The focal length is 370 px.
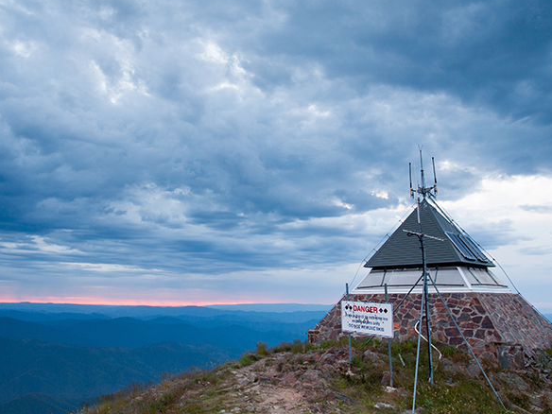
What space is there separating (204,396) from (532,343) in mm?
17175

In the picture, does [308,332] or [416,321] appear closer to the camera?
[416,321]

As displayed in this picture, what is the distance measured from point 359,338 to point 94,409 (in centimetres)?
1411

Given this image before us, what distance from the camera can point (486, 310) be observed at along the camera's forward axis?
19.2 m

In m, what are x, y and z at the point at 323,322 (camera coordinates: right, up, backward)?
(3.24, -7.97, -25.10)

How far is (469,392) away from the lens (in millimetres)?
14168

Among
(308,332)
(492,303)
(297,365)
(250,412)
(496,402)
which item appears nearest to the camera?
(250,412)

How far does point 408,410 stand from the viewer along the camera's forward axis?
12.5 m

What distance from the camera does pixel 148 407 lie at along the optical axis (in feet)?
42.4

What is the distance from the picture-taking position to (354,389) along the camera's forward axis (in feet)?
46.1

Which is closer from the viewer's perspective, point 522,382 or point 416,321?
point 522,382

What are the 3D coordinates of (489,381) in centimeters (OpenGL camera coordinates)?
(801, -661, -1393)

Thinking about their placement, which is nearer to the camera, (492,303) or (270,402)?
(270,402)

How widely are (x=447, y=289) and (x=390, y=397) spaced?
989cm

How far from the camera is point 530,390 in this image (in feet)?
50.5

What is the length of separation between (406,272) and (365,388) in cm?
1080

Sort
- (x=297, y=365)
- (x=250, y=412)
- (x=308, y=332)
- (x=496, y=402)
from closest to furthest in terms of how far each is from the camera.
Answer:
(x=250, y=412) < (x=496, y=402) < (x=297, y=365) < (x=308, y=332)

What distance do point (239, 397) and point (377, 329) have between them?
18.9 ft

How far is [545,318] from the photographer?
84.9 feet

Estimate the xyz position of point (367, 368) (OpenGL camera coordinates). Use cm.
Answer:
(392, -700, -1587)

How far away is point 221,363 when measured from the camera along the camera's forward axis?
22166 mm

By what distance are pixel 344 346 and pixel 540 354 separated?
30.7 feet

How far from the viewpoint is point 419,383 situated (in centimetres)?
1453
